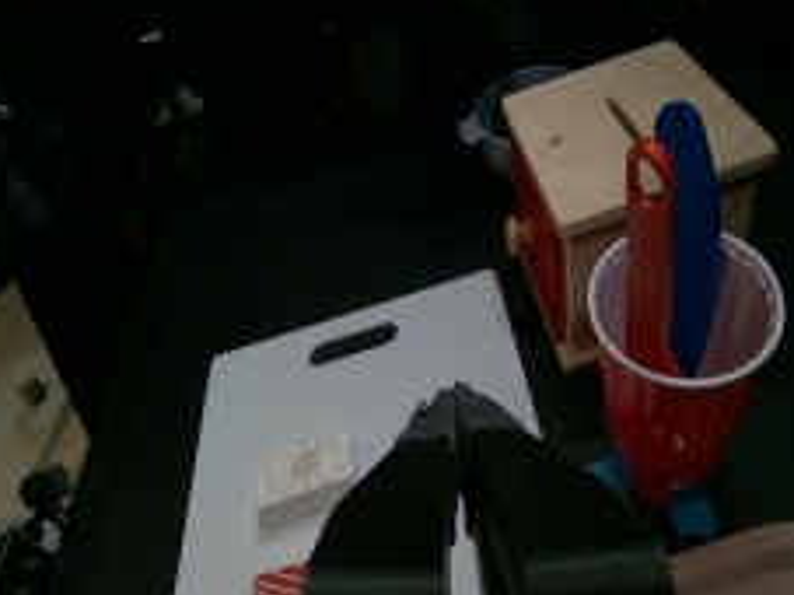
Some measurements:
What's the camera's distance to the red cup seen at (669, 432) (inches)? 12 inches
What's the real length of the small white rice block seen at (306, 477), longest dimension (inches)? 3 inches
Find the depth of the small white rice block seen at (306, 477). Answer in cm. 40 centimetres
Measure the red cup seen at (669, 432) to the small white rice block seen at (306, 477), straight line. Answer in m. 0.25 metres
